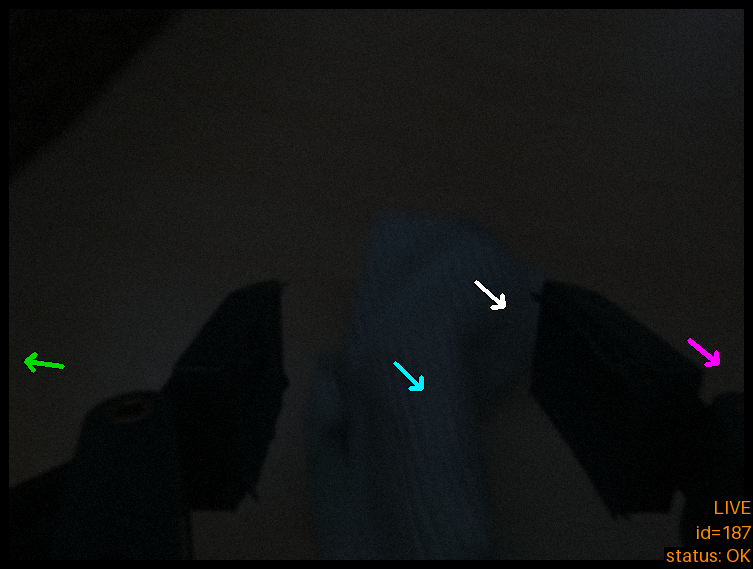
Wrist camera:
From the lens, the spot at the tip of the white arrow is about five inches away.
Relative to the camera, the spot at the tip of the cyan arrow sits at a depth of four inches.
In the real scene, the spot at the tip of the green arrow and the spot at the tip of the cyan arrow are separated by five inches, point to point.
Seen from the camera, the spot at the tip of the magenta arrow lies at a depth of six inches.
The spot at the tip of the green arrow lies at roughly six inches from the camera.
